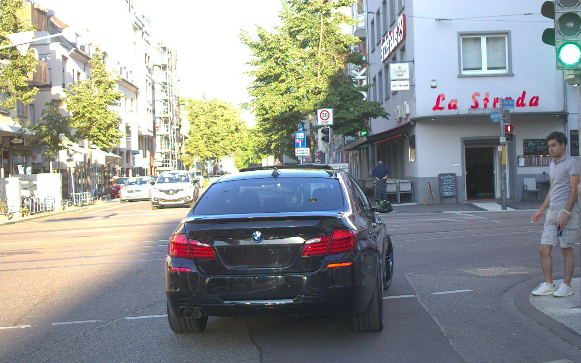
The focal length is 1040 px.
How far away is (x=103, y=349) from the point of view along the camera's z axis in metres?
8.69

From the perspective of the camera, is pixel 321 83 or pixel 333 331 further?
pixel 321 83

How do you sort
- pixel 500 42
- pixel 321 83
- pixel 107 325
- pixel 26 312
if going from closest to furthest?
pixel 107 325, pixel 26 312, pixel 500 42, pixel 321 83

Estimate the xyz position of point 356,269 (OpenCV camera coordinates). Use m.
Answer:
(0.53, 0.71, 8.06)

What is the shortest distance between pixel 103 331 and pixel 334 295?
8.96ft

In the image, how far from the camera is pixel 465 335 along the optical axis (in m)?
8.90

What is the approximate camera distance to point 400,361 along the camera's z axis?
309 inches

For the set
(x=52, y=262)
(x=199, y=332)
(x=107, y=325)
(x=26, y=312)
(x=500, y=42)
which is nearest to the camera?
(x=199, y=332)

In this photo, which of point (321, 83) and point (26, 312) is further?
point (321, 83)

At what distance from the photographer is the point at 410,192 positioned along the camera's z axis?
44.6 meters

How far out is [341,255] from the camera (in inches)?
317

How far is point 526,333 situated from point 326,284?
2059 mm

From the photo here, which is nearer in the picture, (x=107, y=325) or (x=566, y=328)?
(x=566, y=328)

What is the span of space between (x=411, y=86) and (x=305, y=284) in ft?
104

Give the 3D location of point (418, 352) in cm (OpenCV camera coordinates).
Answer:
(103, 138, 825)

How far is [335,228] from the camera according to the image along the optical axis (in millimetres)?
8135

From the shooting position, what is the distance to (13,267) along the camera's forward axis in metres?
16.0

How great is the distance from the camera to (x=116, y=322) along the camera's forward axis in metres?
10.3

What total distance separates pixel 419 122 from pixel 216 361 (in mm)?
33059

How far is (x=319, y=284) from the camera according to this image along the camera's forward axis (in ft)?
26.4

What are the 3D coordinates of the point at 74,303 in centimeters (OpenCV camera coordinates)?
(-239, 139, 1159)

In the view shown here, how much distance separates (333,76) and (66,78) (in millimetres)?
32709

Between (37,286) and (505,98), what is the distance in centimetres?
2718
